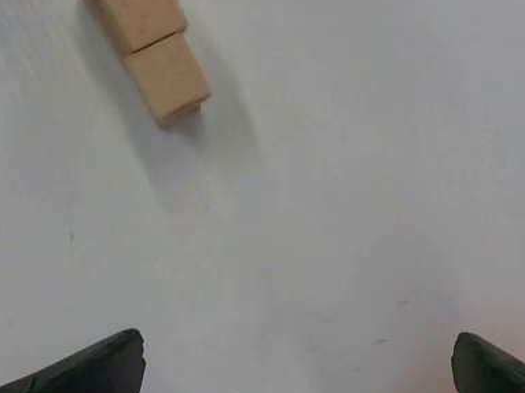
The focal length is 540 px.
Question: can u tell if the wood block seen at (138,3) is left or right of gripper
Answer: Left.

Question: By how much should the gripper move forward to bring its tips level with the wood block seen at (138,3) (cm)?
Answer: 17.2cm.

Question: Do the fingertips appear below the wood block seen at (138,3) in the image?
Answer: Yes.

